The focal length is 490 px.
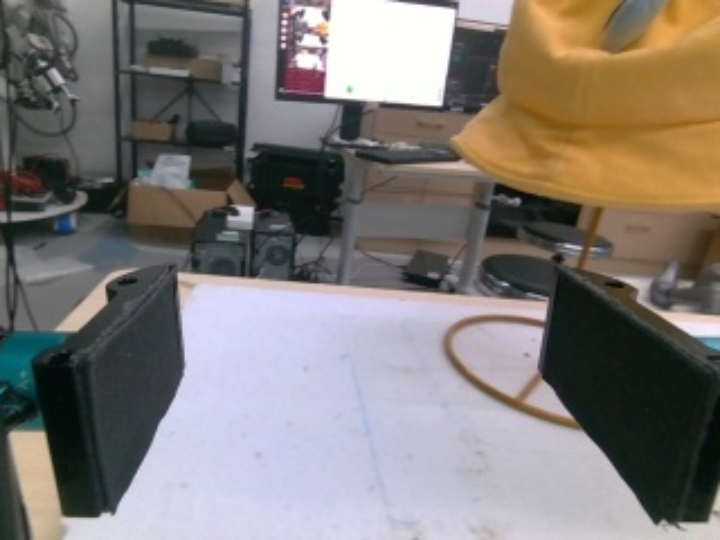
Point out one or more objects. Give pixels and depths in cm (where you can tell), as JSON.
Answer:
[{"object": "ring", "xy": [491, 372]}, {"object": "hat", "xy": [649, 102], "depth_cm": 23.8}]

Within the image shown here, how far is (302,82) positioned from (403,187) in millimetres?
1052

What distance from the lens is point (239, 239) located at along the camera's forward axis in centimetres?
149.1

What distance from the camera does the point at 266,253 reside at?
5.545ft

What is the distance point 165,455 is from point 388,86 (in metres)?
1.676

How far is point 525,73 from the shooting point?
0.273 metres

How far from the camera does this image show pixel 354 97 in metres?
1.709

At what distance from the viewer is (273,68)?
2.849 m

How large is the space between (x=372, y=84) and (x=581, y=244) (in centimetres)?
91.1

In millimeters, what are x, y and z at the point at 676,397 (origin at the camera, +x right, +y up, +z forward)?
(44, -18, 72)

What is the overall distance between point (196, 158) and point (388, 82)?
5.183 feet

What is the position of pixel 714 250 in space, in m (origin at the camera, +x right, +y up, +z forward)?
(1.959, 0.107, 2.890)

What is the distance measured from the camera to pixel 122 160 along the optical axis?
2.714m

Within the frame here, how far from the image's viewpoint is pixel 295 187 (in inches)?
108.61

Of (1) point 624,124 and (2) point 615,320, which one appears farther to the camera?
(1) point 624,124

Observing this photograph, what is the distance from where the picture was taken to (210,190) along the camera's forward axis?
250.8 cm

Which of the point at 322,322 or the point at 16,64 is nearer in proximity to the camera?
the point at 322,322

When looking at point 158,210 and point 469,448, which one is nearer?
point 469,448
